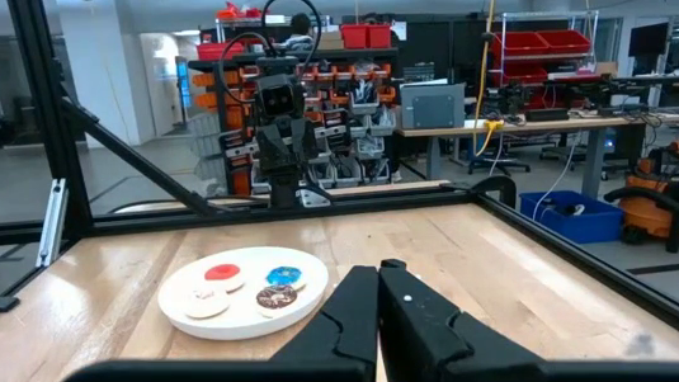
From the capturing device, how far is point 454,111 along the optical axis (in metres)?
2.227

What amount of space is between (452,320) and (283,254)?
1.634ft

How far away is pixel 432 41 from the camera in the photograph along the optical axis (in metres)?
3.874

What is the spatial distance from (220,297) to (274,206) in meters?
0.317

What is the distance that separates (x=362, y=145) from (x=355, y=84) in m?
0.327

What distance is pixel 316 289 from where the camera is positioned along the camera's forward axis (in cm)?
46.3

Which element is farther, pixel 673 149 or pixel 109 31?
pixel 109 31

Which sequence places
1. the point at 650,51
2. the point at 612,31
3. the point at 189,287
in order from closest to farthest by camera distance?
the point at 189,287
the point at 650,51
the point at 612,31

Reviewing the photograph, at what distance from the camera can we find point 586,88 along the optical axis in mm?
3458

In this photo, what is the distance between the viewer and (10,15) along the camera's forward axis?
23.99 inches

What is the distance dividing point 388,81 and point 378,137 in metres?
0.324

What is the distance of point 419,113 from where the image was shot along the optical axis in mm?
2236

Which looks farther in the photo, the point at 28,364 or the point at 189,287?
the point at 189,287

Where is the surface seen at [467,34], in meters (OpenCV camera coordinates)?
(1.175, -1.430, 3.805)

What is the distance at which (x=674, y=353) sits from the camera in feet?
1.181

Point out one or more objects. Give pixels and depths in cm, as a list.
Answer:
- white plate [245, 320]: 41.8 cm

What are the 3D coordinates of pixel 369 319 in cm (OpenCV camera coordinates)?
(0.5, 2.2, 7.1)

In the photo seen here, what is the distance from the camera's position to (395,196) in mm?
816
